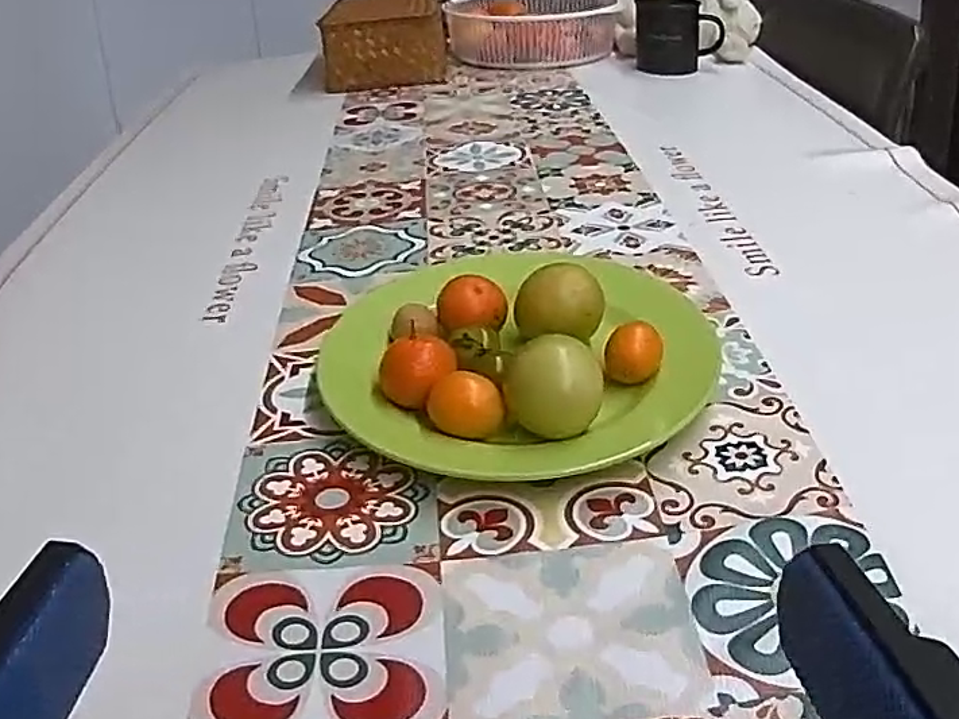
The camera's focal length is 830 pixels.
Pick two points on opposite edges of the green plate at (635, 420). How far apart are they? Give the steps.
Real span ≈ 21.7 cm
Edges: (317, 366), (719, 366)
Apparent span = 719 − 317 = 402 px
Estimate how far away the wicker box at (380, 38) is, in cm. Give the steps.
Real span ≈ 15.6 cm
Edges: (323, 44), (444, 33)
Apparent span = √((444 − 323)² + (44 − 33)²) = 121 px
Depth = focal length × real span / apparent span = 830 × 15.6 / 121 = 107.0 cm
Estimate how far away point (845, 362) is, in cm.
44.8
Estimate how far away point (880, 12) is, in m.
0.866
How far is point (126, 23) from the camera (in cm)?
201.1
